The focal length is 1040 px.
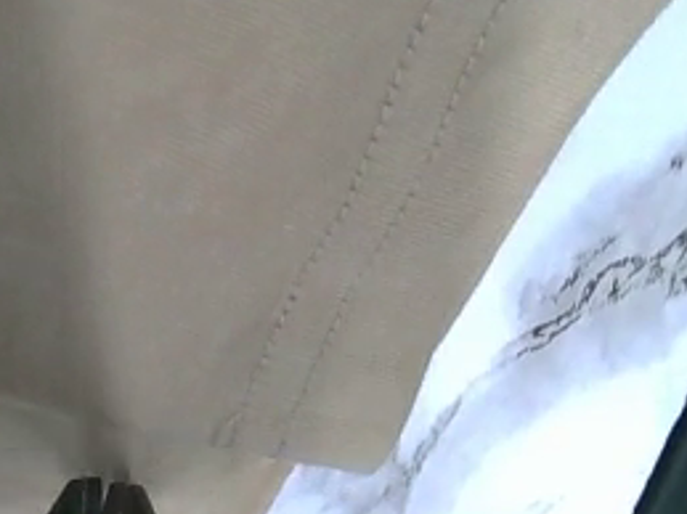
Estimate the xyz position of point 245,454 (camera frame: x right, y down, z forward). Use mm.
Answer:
(-14, 29, 152)

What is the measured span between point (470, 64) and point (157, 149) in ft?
0.12

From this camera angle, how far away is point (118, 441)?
0.470 feet

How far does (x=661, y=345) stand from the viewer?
17.1 centimetres

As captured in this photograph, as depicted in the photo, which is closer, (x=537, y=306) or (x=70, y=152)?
(x=70, y=152)

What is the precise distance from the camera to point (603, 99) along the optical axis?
139 millimetres

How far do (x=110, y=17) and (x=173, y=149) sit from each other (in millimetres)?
18

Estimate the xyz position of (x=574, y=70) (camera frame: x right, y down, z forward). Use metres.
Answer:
(0.026, -0.022, 0.132)

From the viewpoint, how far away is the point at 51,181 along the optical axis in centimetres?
11.8

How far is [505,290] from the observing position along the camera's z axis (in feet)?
0.51

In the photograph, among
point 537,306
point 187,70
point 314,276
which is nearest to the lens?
point 187,70

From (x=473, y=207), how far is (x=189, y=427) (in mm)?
49

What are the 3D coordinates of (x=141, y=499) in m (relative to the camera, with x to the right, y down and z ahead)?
(-0.026, 0.031, 0.130)

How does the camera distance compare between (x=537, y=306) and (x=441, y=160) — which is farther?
(x=537, y=306)

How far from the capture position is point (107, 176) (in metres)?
0.12

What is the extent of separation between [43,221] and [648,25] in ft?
0.24

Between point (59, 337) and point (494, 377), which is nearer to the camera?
point (59, 337)

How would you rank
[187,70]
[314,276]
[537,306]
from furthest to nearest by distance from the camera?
[537,306]
[314,276]
[187,70]

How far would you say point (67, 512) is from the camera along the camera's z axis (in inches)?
4.80

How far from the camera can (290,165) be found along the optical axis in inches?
5.01

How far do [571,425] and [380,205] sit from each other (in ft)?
0.21

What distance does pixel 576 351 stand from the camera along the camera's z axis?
0.546 feet
